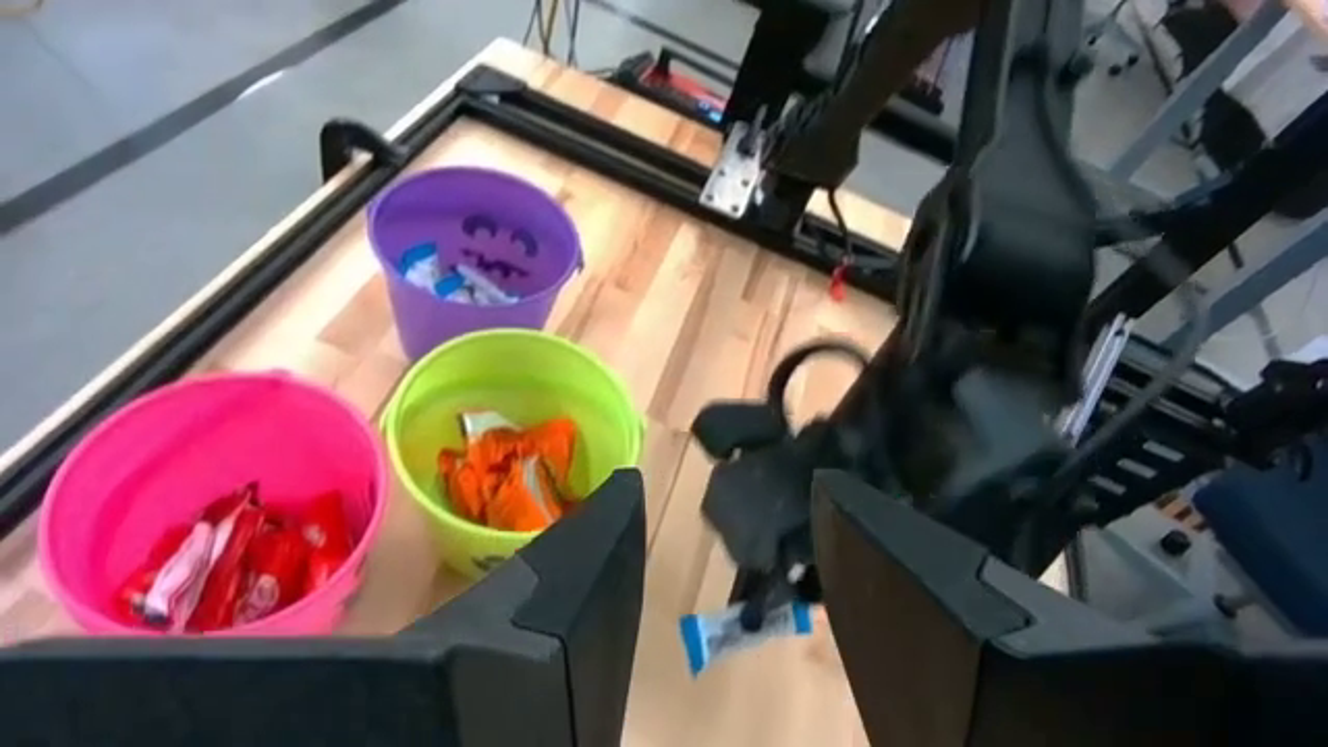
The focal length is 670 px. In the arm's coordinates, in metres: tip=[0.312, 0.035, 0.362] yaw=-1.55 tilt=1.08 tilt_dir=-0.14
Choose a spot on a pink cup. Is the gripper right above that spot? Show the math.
Pink cup: pixel (229, 428)
Going straight down, the gripper lands: below the image
Offset right in the image ≈ -0.194 m
Offset up in the image ≈ 0.172 m
Image right, in the arm's axes = (cos(yaw), sin(yaw)) = (cos(-1.55), sin(-1.55)) = (0.021, -1.000)
Image up, in the arm's axes = (-sin(yaw), cos(yaw)) = (1.000, 0.021)
Move = offset right × image right + offset up × image up = -0.194 × (0.021, -1.000) + 0.172 × (1.000, 0.021) = (0.168, 0.198) m
Target = tip + move = (0.312, 0.035) + (0.168, 0.198) = (0.480, 0.233) m
Length of the move = √(0.168² + 0.198²) = 0.260 m
Lined up (within 0.02 m)? 0.260 ≥ 0.02, so no
